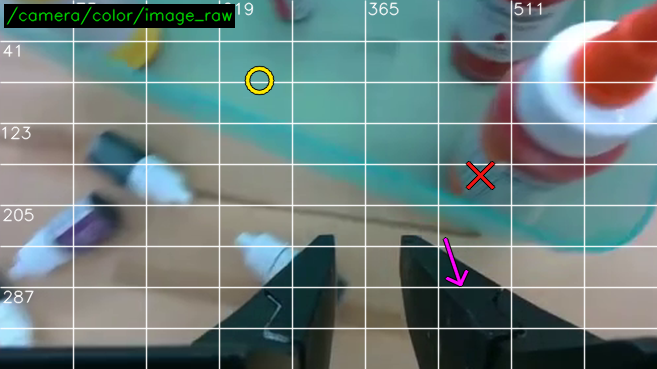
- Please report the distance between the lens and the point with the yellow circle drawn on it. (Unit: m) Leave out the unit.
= 0.203
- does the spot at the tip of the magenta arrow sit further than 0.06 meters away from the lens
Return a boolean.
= True
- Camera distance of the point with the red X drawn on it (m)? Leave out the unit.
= 0.143
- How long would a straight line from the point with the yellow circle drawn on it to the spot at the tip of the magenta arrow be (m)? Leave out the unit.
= 0.152
